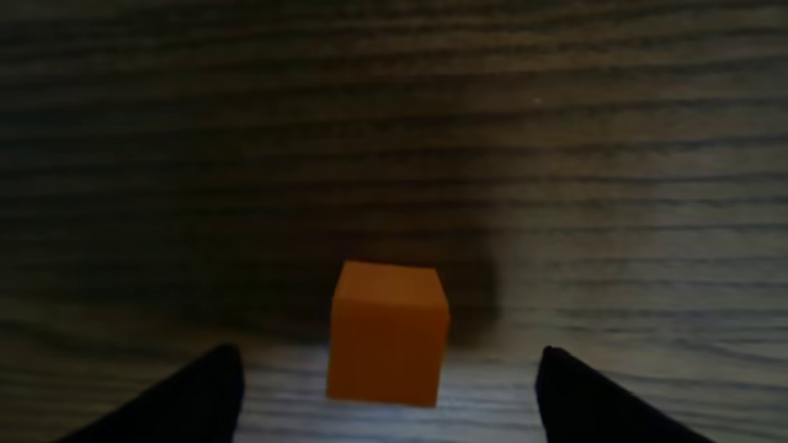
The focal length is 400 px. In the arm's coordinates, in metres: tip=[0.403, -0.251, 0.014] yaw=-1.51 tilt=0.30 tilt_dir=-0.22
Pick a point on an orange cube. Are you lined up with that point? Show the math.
Orange cube: at (388, 332)
Where the gripper would land: (386, 370)
Error right in the picture ≈ 0.001 m
Error up in the picture ≈ 0.013 m
Picture right, in the arm's axes = (cos(yaw), sin(yaw)) = (cos(-1.51), sin(-1.51)) = (0.061, -0.998)
Picture up, in the arm's axes = (-sin(yaw), cos(yaw)) = (0.998, 0.061)
Move = error right × picture right + error up × picture up = 0.001 × (0.061, -0.998) + 0.013 × (0.998, 0.061) = (0.013, 0.000) m
New position = tip + move = (0.403, -0.251) + (0.013, 0.000) = (0.416, -0.251) m
Length of the move = √(0.013² + 0.000²) = 0.013 m
Lined up (within 0.02 m)? 0.013 < 0.02, so yes
